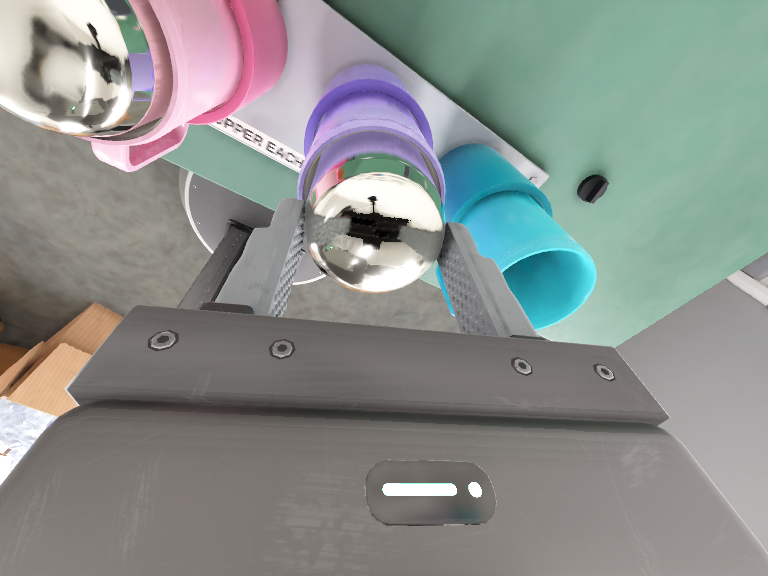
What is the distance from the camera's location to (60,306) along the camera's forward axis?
1.381 m

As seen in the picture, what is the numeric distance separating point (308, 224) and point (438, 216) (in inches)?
2.20

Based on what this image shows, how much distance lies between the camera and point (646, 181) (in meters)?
0.389

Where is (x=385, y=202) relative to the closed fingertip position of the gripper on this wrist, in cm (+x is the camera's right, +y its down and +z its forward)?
(0.5, -0.5, -2.9)

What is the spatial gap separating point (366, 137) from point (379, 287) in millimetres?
73

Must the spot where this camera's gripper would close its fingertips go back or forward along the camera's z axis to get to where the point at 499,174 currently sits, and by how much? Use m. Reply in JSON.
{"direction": "forward", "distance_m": 0.114}

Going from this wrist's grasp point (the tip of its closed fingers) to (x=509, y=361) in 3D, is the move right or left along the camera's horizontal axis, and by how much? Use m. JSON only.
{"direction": "right", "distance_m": 0.032}

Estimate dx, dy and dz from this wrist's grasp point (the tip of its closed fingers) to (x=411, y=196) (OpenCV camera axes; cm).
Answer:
(1.5, -0.8, -2.6)

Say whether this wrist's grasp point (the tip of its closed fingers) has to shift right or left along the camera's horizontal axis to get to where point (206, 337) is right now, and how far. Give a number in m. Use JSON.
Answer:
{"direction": "left", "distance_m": 0.029}

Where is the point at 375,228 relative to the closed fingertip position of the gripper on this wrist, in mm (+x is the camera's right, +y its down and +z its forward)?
(1, 4, -22)

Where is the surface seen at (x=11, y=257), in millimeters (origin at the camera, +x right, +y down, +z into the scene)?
(-1461, -120, 1210)

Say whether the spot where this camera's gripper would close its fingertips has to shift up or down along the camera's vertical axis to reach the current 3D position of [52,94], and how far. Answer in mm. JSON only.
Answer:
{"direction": "up", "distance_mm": 39}

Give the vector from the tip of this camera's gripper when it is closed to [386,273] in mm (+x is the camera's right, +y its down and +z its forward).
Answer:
(6, 22, -7)

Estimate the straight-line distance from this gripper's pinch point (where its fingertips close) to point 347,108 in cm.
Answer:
8.2

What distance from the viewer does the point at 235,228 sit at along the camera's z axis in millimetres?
885

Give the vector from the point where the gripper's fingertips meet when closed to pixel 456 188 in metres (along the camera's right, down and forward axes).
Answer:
(0.071, -0.062, 0.132)

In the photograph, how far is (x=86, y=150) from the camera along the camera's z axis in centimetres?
98.2

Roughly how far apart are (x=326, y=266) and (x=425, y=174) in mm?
60

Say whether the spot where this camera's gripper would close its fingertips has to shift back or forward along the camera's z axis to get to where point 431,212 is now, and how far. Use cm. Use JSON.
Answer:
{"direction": "back", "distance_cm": 2.1}

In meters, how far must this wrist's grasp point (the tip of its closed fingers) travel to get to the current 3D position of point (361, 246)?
0.021
